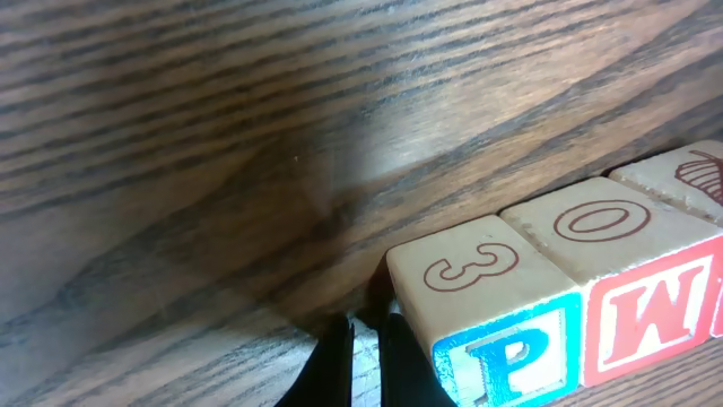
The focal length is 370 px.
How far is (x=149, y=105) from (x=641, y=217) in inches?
3.94

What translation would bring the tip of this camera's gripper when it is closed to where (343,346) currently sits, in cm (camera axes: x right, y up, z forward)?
(-0.3, 0.5, -2.1)

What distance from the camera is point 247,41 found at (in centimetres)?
6.5

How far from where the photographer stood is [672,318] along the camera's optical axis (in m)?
0.074

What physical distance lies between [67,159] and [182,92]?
0.079ft

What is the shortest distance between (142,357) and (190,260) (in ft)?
0.097

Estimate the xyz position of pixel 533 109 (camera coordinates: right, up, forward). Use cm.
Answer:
(3.9, 2.2, 8.3)

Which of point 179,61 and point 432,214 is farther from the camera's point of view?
point 432,214

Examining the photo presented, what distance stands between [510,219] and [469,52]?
1.58 inches

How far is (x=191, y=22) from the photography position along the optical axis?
62mm

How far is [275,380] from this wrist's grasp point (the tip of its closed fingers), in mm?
27

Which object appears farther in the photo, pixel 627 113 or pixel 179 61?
pixel 627 113

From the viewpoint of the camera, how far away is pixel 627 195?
0.278ft

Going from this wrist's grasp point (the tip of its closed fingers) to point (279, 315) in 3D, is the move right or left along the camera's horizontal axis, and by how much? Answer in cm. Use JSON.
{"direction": "left", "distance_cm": 2.0}

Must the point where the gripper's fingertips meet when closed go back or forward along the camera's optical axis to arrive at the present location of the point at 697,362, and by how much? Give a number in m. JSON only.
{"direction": "forward", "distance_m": 0.050}

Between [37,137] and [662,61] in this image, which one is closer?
[37,137]

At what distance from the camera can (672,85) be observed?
89mm

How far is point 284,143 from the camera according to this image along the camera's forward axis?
73 millimetres

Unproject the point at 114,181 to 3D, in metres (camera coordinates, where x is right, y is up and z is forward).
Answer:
(-0.047, 0.004, 0.069)

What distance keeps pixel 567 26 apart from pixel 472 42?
22 millimetres

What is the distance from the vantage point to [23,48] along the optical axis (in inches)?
2.28

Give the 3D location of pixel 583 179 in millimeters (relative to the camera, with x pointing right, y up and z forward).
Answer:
(57, 7, 95)

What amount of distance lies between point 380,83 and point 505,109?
0.030 meters

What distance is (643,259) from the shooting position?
0.068 metres

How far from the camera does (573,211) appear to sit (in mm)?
84
